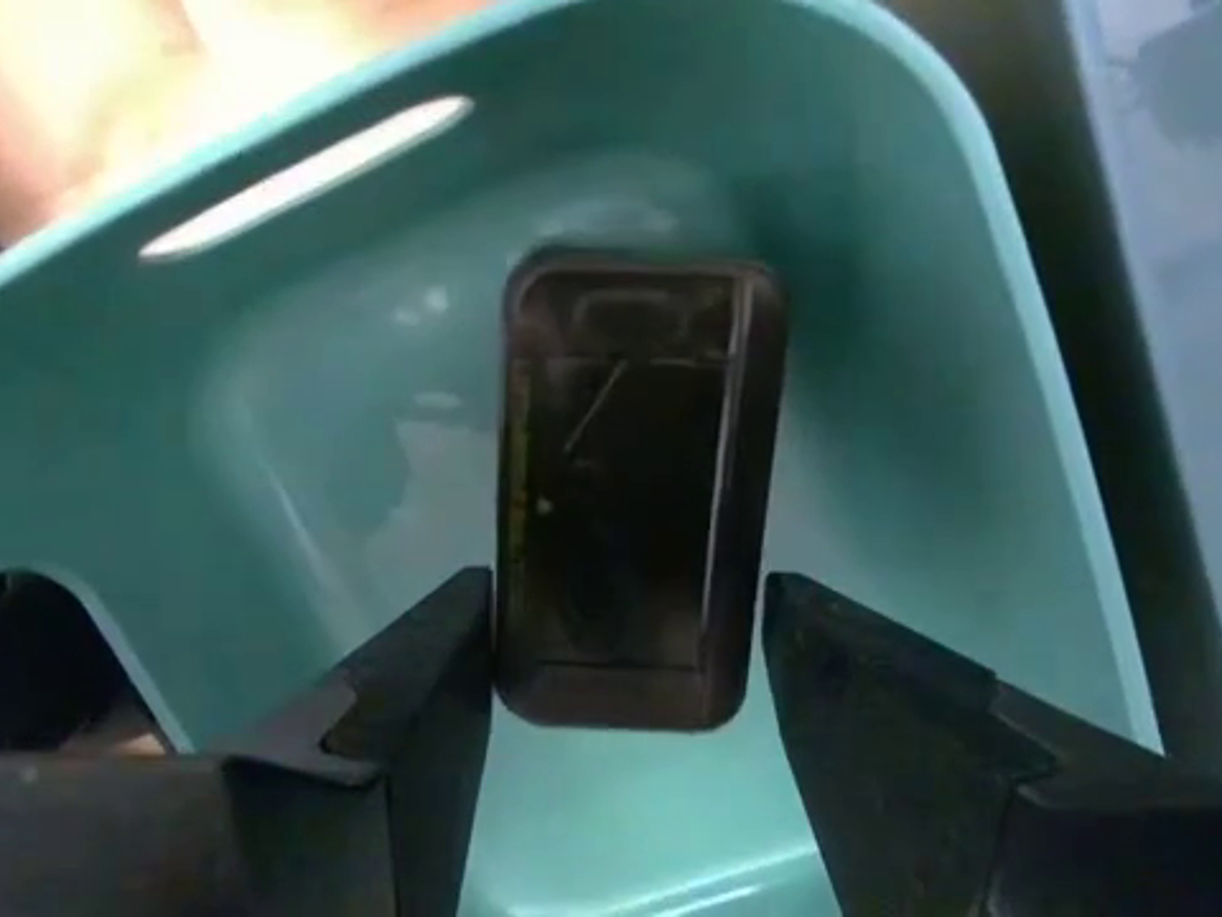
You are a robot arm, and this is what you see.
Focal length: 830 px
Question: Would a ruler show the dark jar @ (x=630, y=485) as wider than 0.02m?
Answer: Yes.

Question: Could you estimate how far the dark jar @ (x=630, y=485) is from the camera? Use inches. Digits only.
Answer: 3.8

